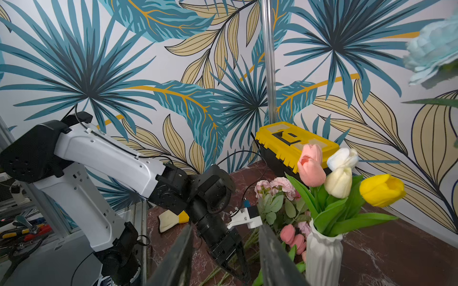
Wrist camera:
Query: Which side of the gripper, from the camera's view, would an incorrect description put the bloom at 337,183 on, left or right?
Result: Left
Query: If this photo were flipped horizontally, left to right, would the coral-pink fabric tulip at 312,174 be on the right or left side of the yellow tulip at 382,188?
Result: Right
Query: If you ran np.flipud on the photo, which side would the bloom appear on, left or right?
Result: Right
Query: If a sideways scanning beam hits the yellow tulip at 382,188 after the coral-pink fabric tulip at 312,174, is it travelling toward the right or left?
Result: Right
